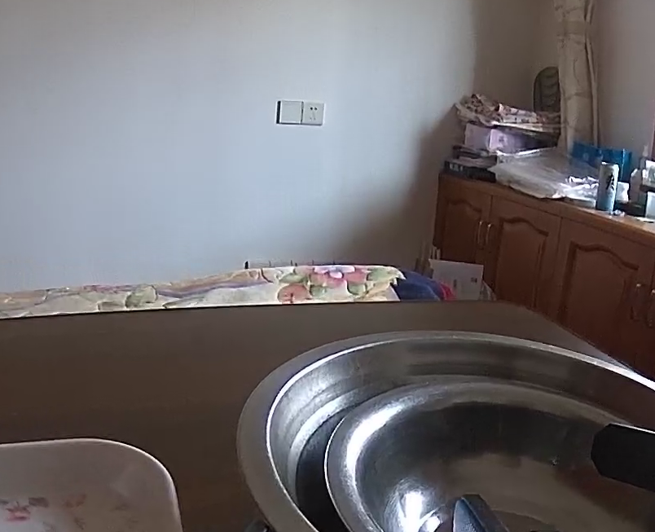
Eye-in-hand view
Prompt: More than 510 mm between the camera and the dark wooden table at (7, 370)? (Y/N)
Response: N

Prompt: Which has the larger depth value, the surface at (623, 516) or the surface at (505, 40)?
Response: surface at (505, 40)

Prompt: Assess if the surface at (414, 76) is at a larger distance from the camera than the smaller steel bowl at (423, 459). (Y/N)
Response: Y

Prompt: Distance of the large steel bowl at (374, 370) from the lens (millimeters)? Roughly is fine.
Response: 203

Prompt: How far from the camera would you say the surface at (102, 139) is (millimeters)? Roughly is fine.
Response: 1947

Prompt: does the camera sit more than 300 mm from the surface at (595, 508)
(Y/N)
Response: N

Prompt: How much distance separates the camera from the surface at (94, 166) (millimeters)? Roughly is fine.
Response: 1959

Prompt: the depth at the surface at (266, 191) (millimeters)? Roughly is fine.
Response: 2163

